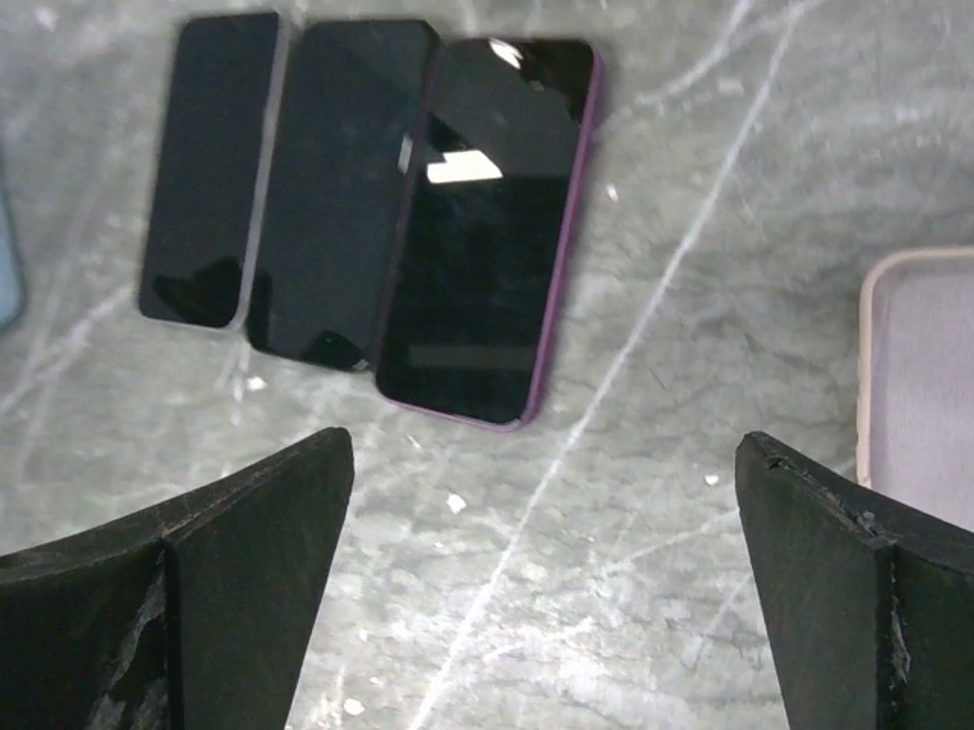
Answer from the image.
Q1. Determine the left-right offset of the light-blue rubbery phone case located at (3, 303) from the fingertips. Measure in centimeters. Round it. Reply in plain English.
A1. Relative to the jaws, the side-to-side position of the light-blue rubbery phone case located at (3, 303) is 29 cm left.

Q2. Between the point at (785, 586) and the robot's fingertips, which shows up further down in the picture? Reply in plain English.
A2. The point at (785, 586) is further down in the picture.

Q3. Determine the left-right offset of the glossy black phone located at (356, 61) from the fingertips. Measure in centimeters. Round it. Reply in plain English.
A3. Relative to the jaws, the side-to-side position of the glossy black phone located at (356, 61) is 8 cm left.

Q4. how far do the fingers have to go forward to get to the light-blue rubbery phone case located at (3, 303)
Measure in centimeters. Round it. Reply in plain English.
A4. Along where the gripper points, the separation between its tips and the light-blue rubbery phone case located at (3, 303) is 16 cm.

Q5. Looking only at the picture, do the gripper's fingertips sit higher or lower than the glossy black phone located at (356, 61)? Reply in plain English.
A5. The gripper's fingertips are lower in the picture.

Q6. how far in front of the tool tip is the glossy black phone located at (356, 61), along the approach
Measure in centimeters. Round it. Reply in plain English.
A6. Depth-wise, along the approach, the glossy black phone located at (356, 61) lies in front of the fingers by 19 cm.

